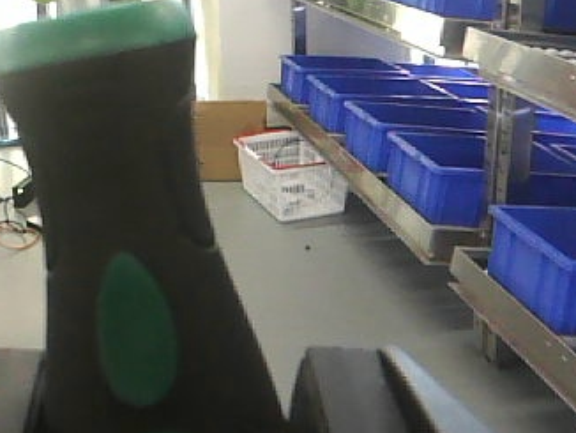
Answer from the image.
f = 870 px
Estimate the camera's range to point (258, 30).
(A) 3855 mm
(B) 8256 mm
A
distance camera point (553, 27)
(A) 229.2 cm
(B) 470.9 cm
A
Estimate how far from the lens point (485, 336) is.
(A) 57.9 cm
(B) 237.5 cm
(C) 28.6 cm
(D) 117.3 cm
B
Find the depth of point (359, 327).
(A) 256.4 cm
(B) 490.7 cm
A
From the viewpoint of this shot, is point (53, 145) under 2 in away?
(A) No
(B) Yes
A
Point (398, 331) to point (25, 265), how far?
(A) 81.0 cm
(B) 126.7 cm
B
